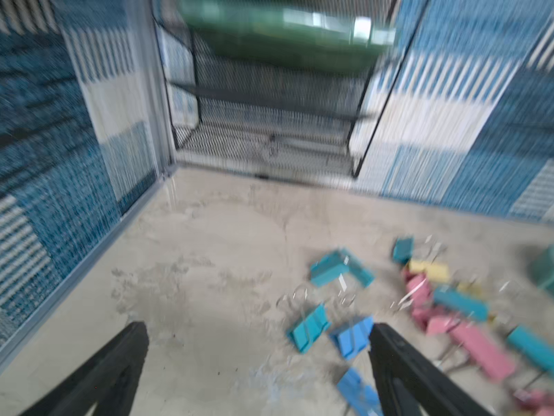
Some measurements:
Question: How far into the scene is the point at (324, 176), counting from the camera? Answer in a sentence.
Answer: Looking through the camera, the point at (324, 176) is about 51.9 centimeters away.

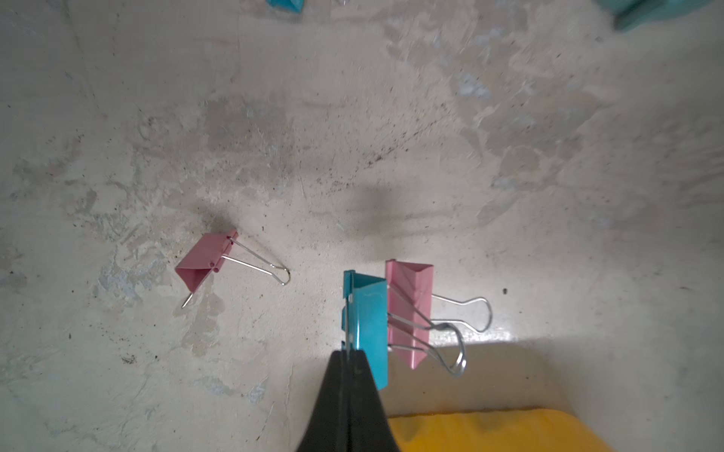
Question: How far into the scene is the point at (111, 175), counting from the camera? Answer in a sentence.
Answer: Looking through the camera, the point at (111, 175) is about 20.7 centimeters away.

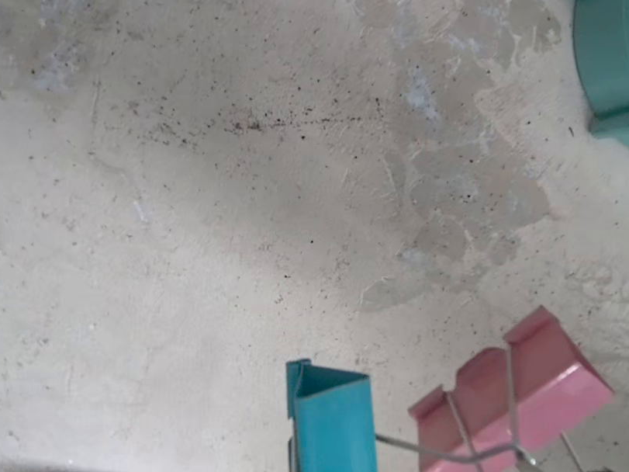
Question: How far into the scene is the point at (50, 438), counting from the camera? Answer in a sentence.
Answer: Looking through the camera, the point at (50, 438) is about 19.7 centimeters away.

